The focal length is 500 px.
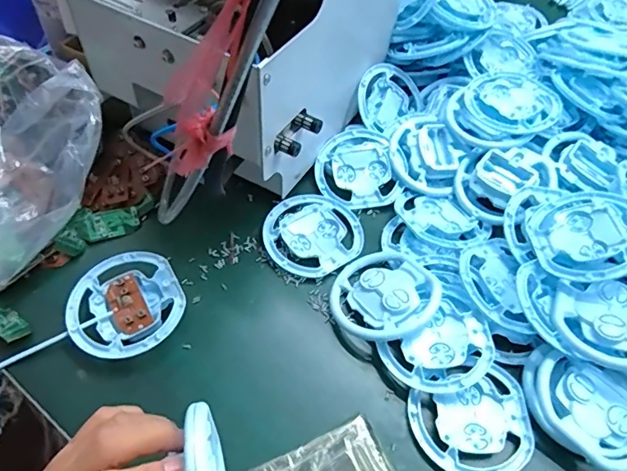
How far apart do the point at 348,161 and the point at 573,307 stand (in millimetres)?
280

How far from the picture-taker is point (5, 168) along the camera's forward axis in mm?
487

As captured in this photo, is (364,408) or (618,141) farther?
(618,141)

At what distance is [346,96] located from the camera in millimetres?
613

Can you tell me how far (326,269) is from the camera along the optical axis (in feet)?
1.674

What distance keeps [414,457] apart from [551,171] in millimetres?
336

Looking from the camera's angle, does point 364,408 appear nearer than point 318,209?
Yes

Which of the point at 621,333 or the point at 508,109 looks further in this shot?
the point at 508,109

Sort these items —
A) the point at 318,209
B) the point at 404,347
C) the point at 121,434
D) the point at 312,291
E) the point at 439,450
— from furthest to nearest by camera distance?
the point at 318,209
the point at 312,291
the point at 404,347
the point at 439,450
the point at 121,434

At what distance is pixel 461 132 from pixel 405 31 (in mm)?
161

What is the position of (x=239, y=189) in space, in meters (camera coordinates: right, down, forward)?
(-0.086, -0.053, 0.573)

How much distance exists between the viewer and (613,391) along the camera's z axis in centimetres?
43.1

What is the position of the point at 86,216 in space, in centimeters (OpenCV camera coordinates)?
(-23.8, -2.0, 52.2)

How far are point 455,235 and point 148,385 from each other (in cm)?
33.7

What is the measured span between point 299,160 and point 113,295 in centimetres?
23.9

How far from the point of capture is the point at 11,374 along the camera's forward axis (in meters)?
0.437

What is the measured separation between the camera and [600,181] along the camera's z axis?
52.7cm

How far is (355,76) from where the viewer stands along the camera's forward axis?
2.036ft

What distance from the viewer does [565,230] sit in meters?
0.479

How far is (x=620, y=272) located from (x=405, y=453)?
24.2 centimetres

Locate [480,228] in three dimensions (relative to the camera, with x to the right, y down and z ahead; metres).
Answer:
(0.179, -0.008, 0.535)

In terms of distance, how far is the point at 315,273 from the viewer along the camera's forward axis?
508mm

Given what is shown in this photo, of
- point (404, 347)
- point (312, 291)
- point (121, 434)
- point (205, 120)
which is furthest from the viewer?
point (312, 291)
